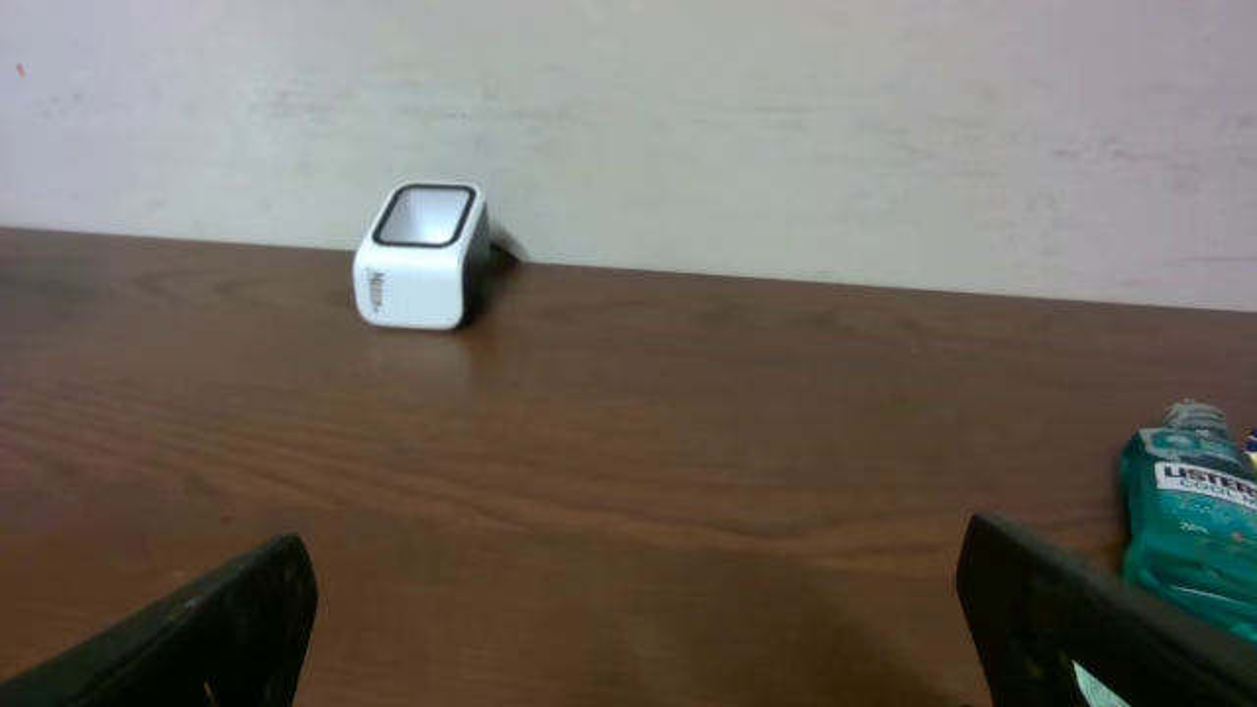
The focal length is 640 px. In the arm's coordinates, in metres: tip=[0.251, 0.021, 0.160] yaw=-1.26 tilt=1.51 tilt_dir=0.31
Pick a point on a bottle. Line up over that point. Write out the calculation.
Bottle: pixel (1189, 474)
Going straight down, the gripper lands: below the image
Gap right in the image ≈ 0.294 m
Gap up in the image ≈ 0.195 m
Image right, in the arm's axes = (cos(yaw), sin(yaw)) = (cos(-1.26), sin(-1.26)) = (0.306, -0.952)
Image up, in the arm's axes = (-sin(yaw), cos(yaw)) = (0.952, 0.306)
Move = gap right * image right + gap up * image up = 0.294 * (0.306, -0.952) + 0.195 * (0.952, 0.306) = (0.276, -0.220) m
New position = tip + move = (0.251, 0.021) + (0.276, -0.220) = (0.527, -0.199) m
Distance to move = sqrt(0.276^2 + (-0.220)^2) = 0.353 m
Lined up already (within 0.02 m)? 0.353 >= 0.02, so no
